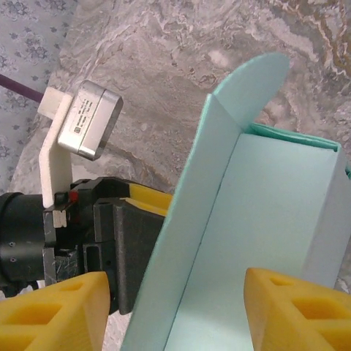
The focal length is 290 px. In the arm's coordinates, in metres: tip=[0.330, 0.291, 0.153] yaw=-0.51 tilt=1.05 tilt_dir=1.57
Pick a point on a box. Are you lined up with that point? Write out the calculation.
Box: pixel (267, 212)
Spot straight below the gripper: (220, 286)
Offset right in the image ≈ 0.024 m
Offset up in the image ≈ 0.025 m
Image right, in the arm's axes = (cos(yaw), sin(yaw)) = (cos(-0.51), sin(-0.51)) = (0.873, -0.488)
Image up, in the arm's axes = (-sin(yaw), cos(yaw)) = (0.488, 0.873)
Move = offset right * image right + offset up * image up = 0.024 * (0.873, -0.488) + 0.025 * (0.488, 0.873) = (0.033, 0.010) m
Goal = tip + move = (0.330, 0.291) + (0.033, 0.010) = (0.363, 0.301) m
Length of the move = sqrt(0.033^2 + 0.010^2) = 0.034 m
Lined up (within 0.02 m)? 0.034 >= 0.02, so no
